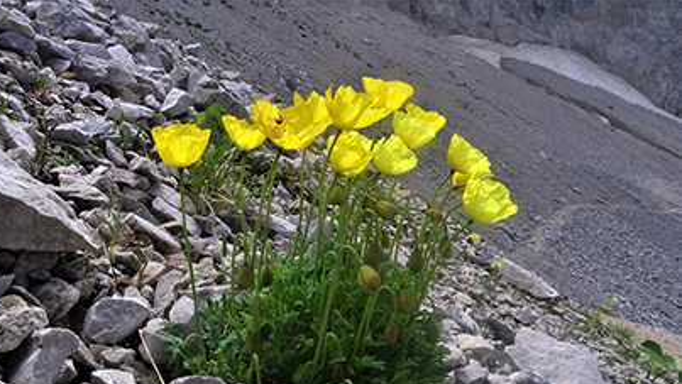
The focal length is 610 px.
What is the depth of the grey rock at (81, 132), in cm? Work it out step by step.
Opposite edges: (51, 138), (113, 125)
Actual span ≈ 9.4 cm
Span in pixels = √((113 − 51)² + (138 − 125)²) = 63 px
Distance from the camera = focal length × actual span ÷ span in pixels = 610 × 9.4 ÷ 63 = 91.0 cm
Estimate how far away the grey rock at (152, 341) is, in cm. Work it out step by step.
Opposite edges: (157, 318), (157, 365)
Actual span ≈ 4.5 cm
Span in pixels = 365 − 318 = 47 px
Distance from the camera = focal length × actual span ÷ span in pixels = 610 × 4.5 ÷ 47 = 58.4 cm
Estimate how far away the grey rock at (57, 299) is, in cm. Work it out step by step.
Opposite edges: (43, 308), (76, 287)
Actual span ≈ 3.8 cm
Span in pixels = √((76 − 43)² + (308 − 287)²) = 39 px
Distance from the camera = focal length × actual span ÷ span in pixels = 610 × 3.8 ÷ 39 = 59.4 cm
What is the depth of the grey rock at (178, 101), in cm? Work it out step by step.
Opposite edges: (184, 90), (167, 116)
Actual span ≈ 6.1 cm
Span in pixels = √((184 − 167)² + (116 − 90)²) = 31 px
Distance from the camera = focal length × actual span ÷ span in pixels = 610 × 6.1 ÷ 31 = 120.0 cm
